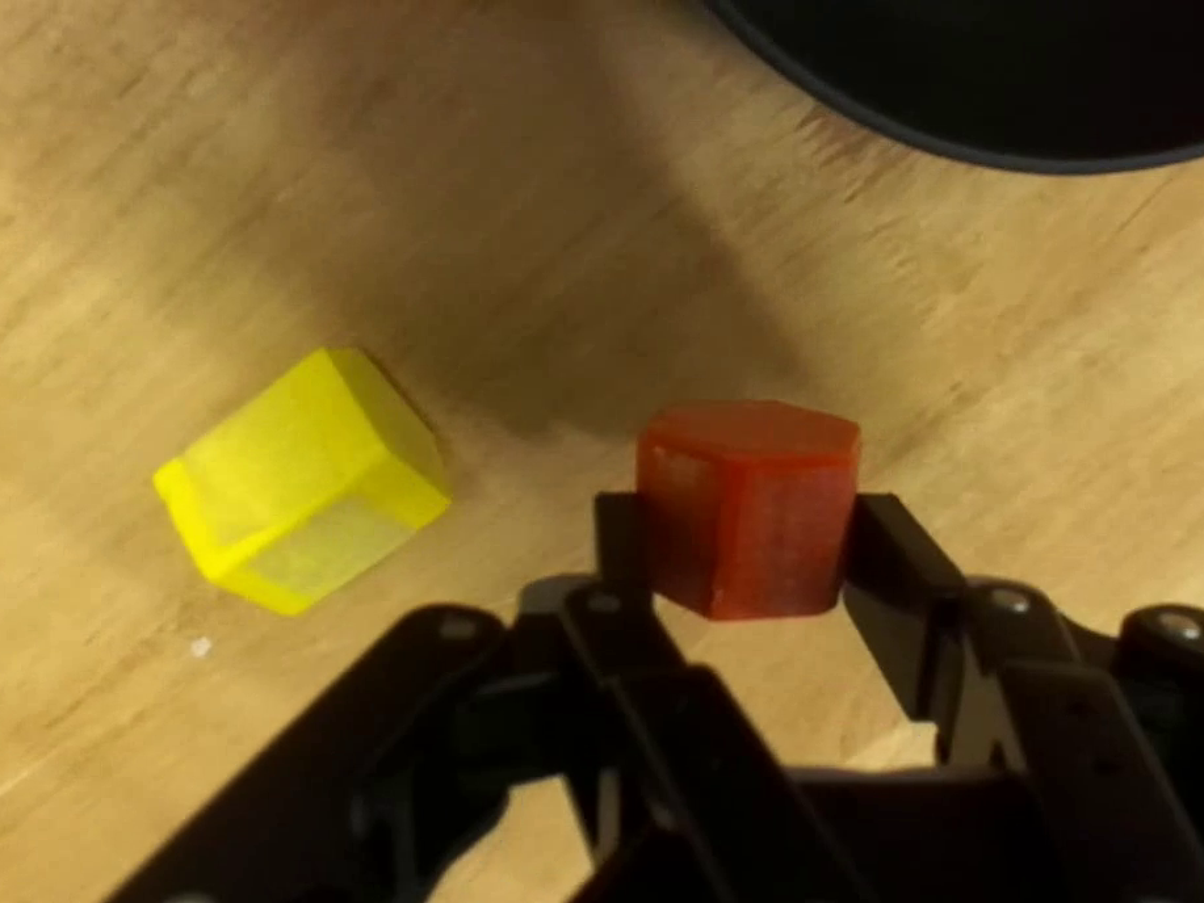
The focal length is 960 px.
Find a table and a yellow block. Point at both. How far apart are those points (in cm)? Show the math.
Table: at (7, 709), depth ≈ 21.8 cm
Yellow block: at (296, 479), depth ≈ 16.9 cm
Gap across the image ≈ 9.5 cm
Depth gap = 21.8 - 16.9 = 4.9 cm
Straight-line distance = √(gap across the image² + depth gap²) = √(9.5² + 4.9²) = 10.7 cm
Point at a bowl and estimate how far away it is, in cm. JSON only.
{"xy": [1072, 87], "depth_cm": 16.0}
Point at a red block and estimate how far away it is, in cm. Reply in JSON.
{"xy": [749, 513], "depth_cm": 15.1}
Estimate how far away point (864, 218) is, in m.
0.204
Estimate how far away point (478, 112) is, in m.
0.183
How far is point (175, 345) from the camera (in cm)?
19.1
